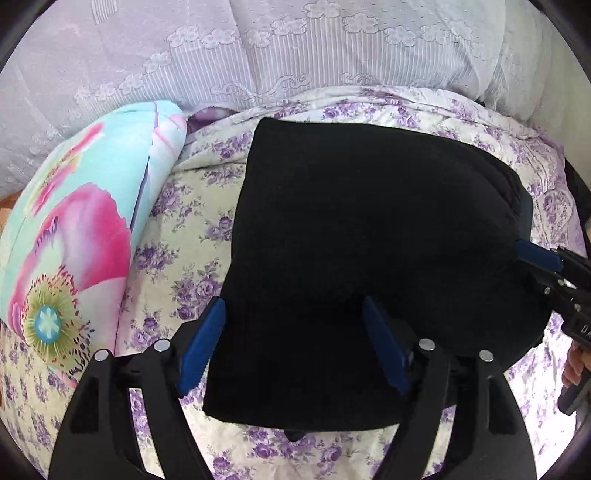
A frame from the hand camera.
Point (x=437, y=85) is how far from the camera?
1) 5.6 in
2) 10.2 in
2)
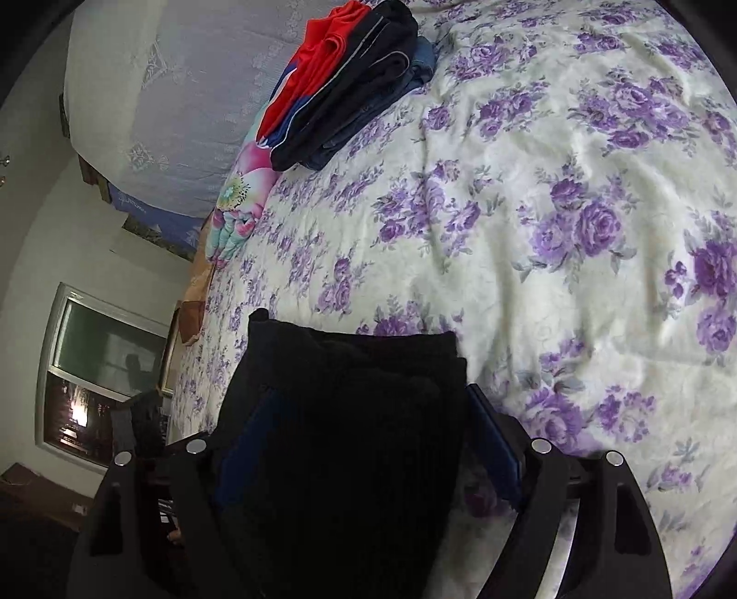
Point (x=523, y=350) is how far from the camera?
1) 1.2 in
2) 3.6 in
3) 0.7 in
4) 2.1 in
2)
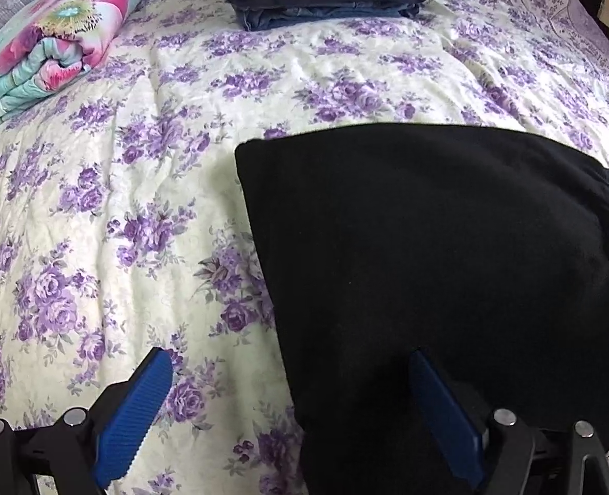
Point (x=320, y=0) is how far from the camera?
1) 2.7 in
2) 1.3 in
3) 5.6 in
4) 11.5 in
4)
